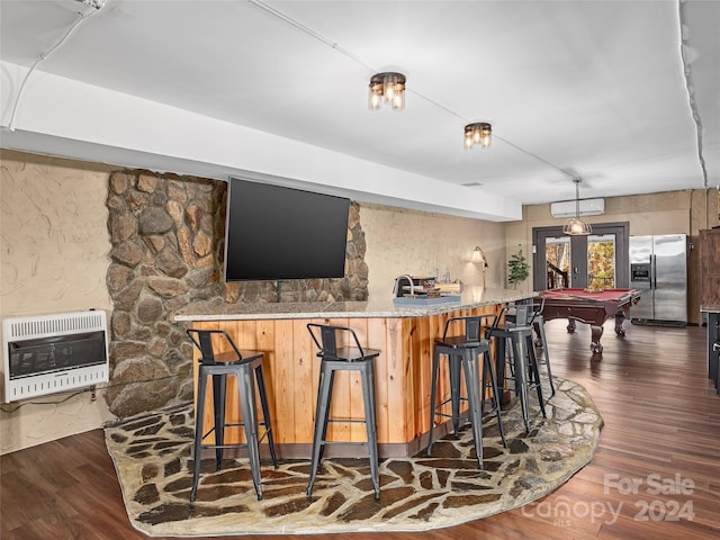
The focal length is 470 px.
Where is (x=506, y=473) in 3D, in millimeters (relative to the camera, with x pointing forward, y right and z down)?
(2803, 872, 1206)

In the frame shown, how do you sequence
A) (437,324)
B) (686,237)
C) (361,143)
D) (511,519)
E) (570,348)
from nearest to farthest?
(511,519) < (437,324) < (361,143) < (570,348) < (686,237)

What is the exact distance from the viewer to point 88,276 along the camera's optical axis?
3.76 meters

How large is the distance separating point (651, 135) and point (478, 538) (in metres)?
4.14

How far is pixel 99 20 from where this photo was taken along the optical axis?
235cm

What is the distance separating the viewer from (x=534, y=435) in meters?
3.38

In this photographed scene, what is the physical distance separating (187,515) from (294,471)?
0.69m

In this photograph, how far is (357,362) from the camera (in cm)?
269

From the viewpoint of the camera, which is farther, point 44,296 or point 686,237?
point 686,237

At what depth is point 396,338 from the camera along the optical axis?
3.06m

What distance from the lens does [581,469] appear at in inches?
112

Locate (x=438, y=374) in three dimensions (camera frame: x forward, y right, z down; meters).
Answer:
(3.38, 0.56, 0.74)

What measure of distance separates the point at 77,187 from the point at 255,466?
2621 mm

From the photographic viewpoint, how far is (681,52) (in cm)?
275

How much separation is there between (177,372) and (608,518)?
354 cm

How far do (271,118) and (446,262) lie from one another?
511 centimetres

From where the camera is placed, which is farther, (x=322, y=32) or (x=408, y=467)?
(x=408, y=467)

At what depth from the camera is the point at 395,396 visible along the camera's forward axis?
3.08 m

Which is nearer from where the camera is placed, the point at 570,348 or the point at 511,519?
the point at 511,519

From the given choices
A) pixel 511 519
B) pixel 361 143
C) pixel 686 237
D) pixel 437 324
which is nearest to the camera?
pixel 511 519

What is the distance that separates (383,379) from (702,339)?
630cm

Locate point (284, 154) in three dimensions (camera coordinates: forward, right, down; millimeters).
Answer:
(4477, -720, -1094)

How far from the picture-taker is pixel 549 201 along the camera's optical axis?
942 centimetres
